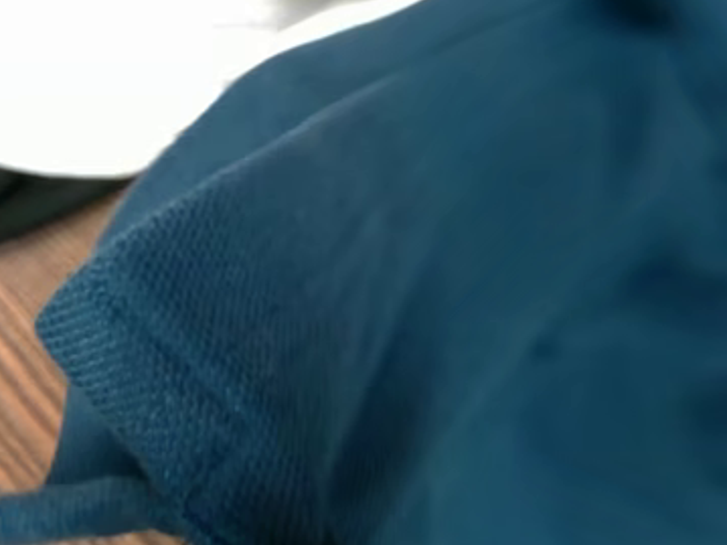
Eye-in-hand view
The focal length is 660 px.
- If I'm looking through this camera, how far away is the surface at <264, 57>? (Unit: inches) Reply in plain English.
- Depth: 7.2 inches.
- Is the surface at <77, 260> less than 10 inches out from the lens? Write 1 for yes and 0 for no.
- 1
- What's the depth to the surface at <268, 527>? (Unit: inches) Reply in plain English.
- The camera is 3.1 inches from the surface at <268, 527>.
